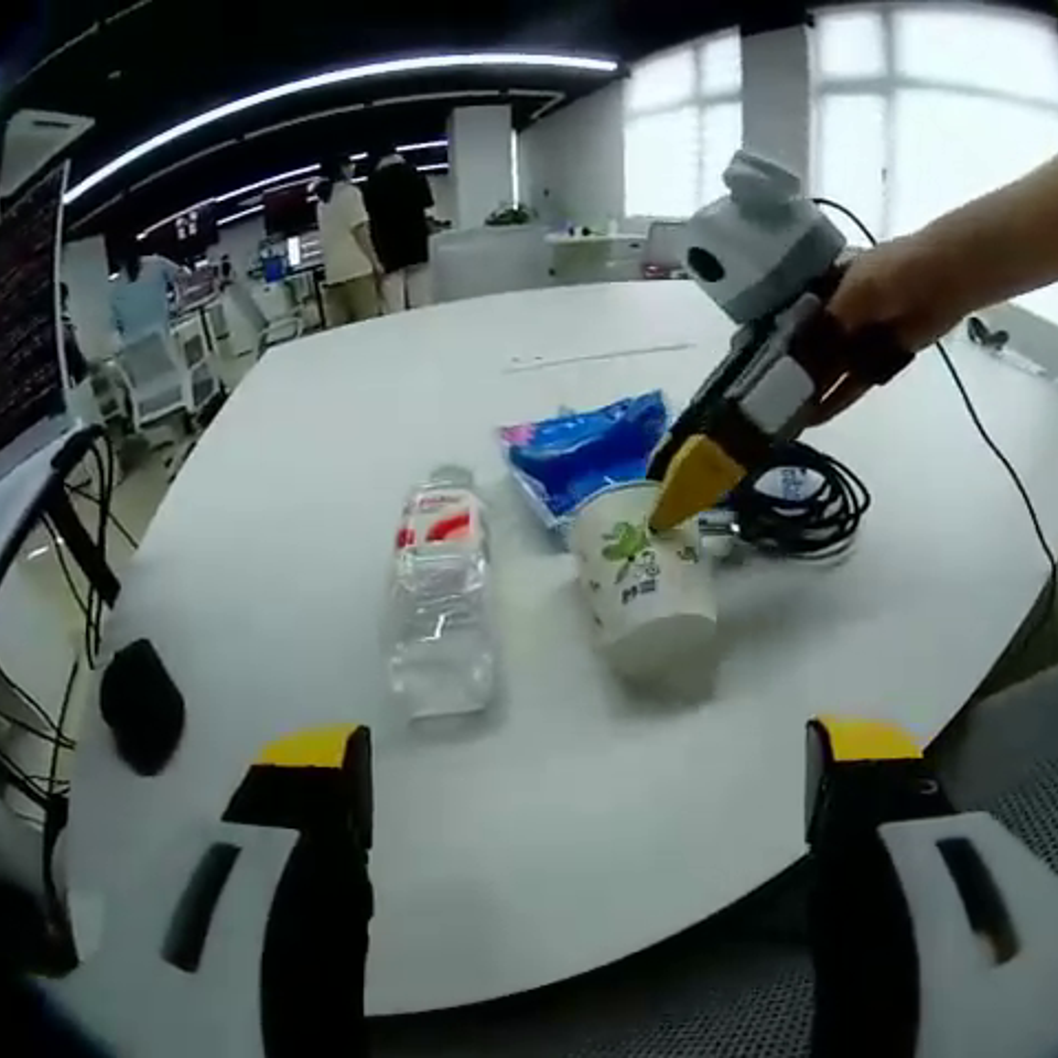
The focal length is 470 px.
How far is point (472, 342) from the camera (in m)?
0.688
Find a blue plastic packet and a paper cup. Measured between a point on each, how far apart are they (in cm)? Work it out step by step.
Blue plastic packet: at (563, 457), depth ≈ 30.9 cm
Paper cup: at (646, 585), depth ≈ 20.9 cm
Difference across the image ≈ 8.5 cm
Depth difference = 30.9 - 20.9 = 10.0 cm
Distance = √(difference across the image² + depth difference²) = √(8.5² + 10.0²) = 13.1 cm
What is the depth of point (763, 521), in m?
0.293
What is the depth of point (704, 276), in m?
0.215
